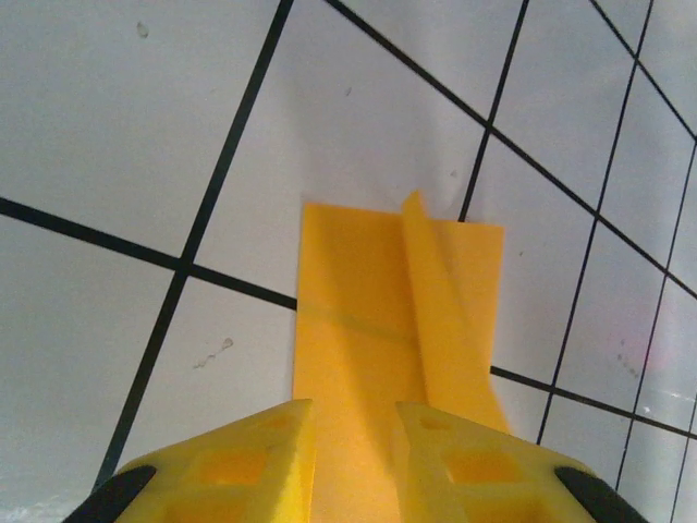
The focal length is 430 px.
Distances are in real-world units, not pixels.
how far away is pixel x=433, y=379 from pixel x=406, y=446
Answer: 107 mm
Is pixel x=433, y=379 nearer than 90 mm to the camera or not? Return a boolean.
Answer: False
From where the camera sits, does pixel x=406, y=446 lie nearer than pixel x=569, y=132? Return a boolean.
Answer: True
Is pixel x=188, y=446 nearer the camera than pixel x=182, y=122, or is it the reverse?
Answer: Pixel x=188, y=446
